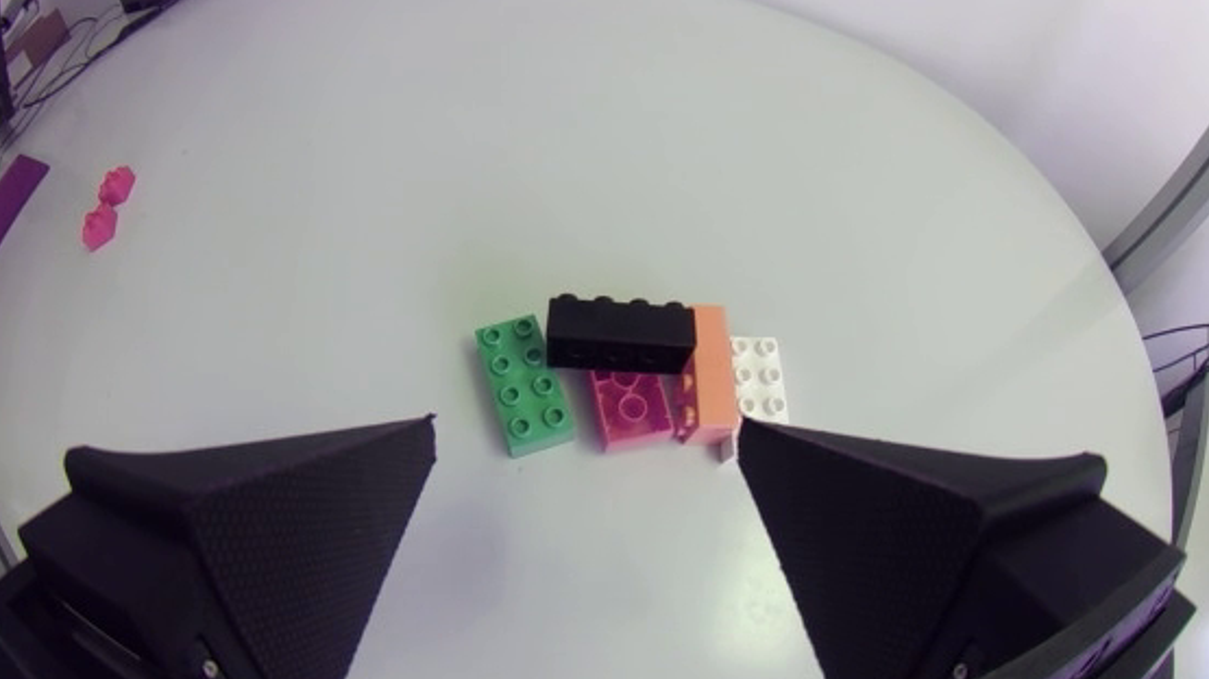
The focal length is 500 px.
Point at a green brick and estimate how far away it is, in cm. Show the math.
Pixel: (528, 392)
Endpoints: (492, 395), (554, 374)
Size in the image = √((554 - 492)² + (395 - 374)²) = 65 px
True size ≈ 3.0 cm
Distance = focal length × true size / size in the image = 500 × 3.0 / 65 = 23.1 cm
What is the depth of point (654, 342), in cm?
20.3
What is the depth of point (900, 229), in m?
0.330
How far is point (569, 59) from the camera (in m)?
0.406
